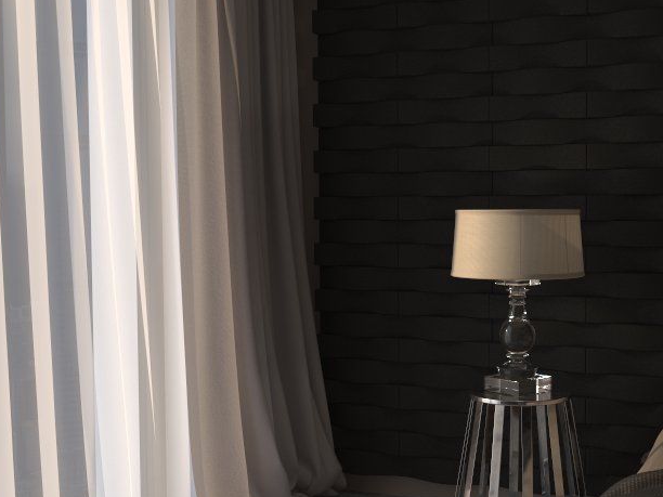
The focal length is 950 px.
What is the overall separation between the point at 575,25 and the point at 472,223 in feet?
3.44

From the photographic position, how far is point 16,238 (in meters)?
2.52

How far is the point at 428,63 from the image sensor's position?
3914 mm

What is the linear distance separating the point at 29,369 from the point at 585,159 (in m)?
2.13

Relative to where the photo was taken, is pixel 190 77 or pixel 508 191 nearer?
pixel 190 77

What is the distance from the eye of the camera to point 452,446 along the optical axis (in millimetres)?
3938

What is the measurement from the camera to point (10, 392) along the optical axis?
2554 millimetres

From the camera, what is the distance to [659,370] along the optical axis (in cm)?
351

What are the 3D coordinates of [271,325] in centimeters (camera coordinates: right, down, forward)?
(-23, 31, 384)

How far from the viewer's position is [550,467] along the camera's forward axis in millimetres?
3734

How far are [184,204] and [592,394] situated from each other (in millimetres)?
1709

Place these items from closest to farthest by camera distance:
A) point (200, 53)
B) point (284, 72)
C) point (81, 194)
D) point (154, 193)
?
1. point (81, 194)
2. point (154, 193)
3. point (200, 53)
4. point (284, 72)

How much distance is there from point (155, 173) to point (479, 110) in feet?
4.41

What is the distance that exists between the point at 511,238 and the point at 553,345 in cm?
82

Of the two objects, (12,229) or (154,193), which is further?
(154,193)

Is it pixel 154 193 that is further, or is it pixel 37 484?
pixel 154 193

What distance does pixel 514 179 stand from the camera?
3.75 metres

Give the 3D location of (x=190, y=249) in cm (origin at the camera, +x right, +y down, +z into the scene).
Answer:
(-48, 0, 337)

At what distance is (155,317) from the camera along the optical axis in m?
3.25

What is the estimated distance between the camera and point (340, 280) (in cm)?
413

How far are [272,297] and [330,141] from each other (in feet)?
2.39

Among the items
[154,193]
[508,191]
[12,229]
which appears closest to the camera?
[12,229]

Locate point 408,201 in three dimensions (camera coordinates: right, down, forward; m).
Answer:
(0.32, -0.19, 3.96)
